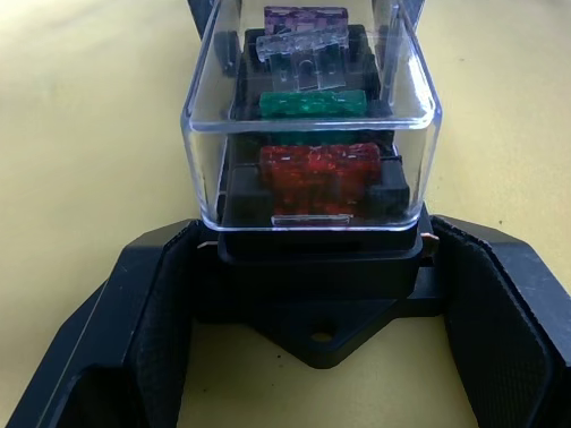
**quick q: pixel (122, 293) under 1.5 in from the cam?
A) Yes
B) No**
B

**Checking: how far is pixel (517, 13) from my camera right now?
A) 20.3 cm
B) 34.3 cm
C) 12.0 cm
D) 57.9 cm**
A

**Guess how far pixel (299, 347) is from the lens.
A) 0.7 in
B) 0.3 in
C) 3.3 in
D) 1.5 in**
C

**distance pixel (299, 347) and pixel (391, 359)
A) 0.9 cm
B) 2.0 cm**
B

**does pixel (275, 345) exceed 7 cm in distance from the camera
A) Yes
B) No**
A

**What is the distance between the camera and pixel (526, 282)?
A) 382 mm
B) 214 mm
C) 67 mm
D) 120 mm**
C

